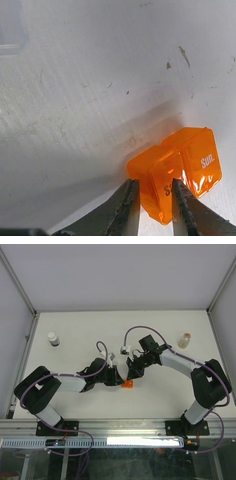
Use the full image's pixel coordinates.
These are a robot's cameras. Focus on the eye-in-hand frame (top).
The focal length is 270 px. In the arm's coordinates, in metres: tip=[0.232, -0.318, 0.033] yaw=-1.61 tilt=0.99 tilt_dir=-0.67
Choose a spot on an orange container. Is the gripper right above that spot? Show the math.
Orange container: at (184, 166)
Spot straight below the gripper: (154, 184)
Error right in the picture: about 0.016 m
Error up in the picture: about 0.010 m
Picture right, in the arm's axes = (cos(yaw), sin(yaw)) = (cos(-1.61), sin(-1.61)) = (-0.039, -0.999)
Picture up, in the arm's axes = (-sin(yaw), cos(yaw)) = (0.999, -0.039)
Move = error right * picture right + error up * picture up = 0.016 * (-0.039, -0.999) + 0.010 * (0.999, -0.039) = (0.009, -0.016) m
Target = tip + move = (0.232, -0.318) + (0.009, -0.016) = (0.241, -0.334) m
Distance to move = sqrt(0.009^2 + (-0.016)^2) = 0.018 m
Lined up (within 0.02 m)? 0.018 < 0.02, so yes
